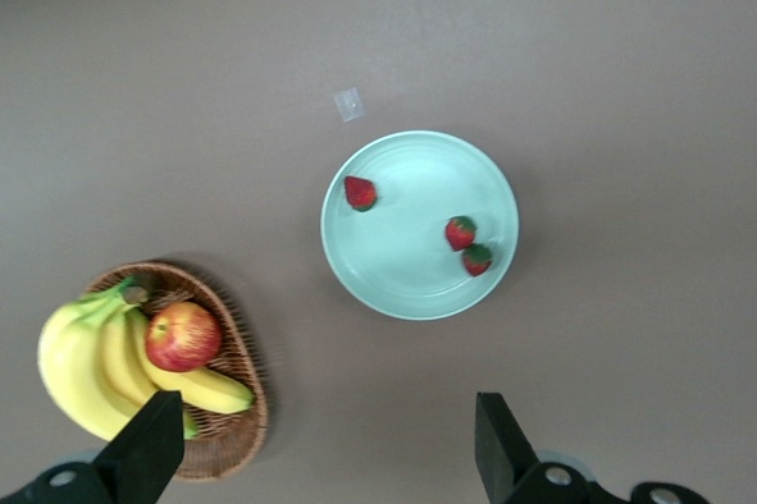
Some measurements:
(1) Work out how far the gripper fingertips are from the small red strawberry near (477,257). [metres]
Solution: 0.356 m
(2) What's the spacing between the jaw tips and the pale mint-green plate near (388,253)? [metres]
Solution: 0.368 m
